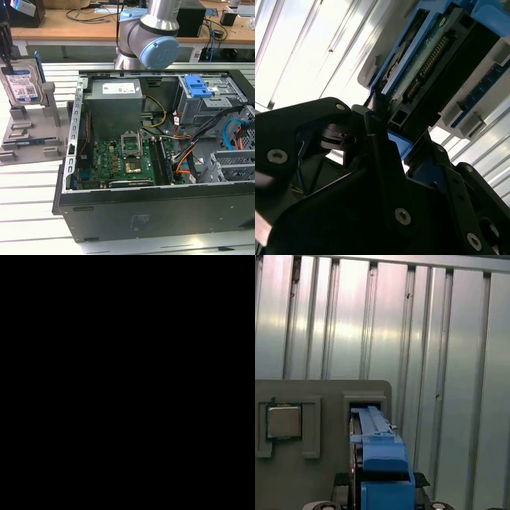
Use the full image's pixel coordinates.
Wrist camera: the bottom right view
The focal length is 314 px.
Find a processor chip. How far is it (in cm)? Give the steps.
Pixel: (287, 421)
Edge pixels: (284, 405), (284, 439)
Size in pixels = 439 − 405 = 34 px
True size ≈ 3.3 cm
Depth = focal length × true size / size in pixels = 314 × 3.3 / 34 = 30.5 cm
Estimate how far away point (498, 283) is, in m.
0.328
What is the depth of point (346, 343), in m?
0.325
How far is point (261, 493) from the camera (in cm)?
31.2
